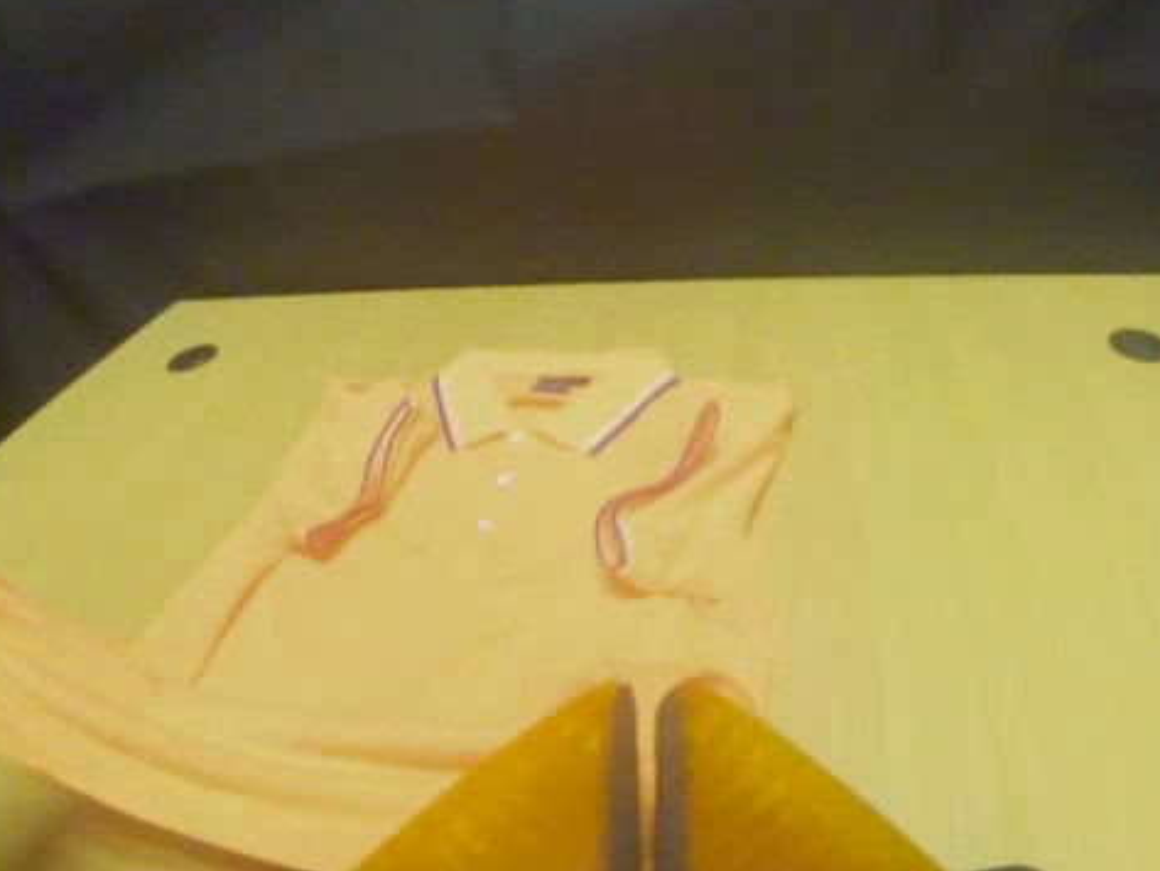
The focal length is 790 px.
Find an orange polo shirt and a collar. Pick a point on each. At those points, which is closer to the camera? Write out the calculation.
Orange polo shirt: pixel (489, 555), depth: about 40.9 cm
Collar: pixel (565, 396), depth: about 54.3 cm
Depths: 40.9 < 54.3
Closer: orange polo shirt
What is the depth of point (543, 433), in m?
0.505
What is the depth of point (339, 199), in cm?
71.2
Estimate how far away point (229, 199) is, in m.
0.726
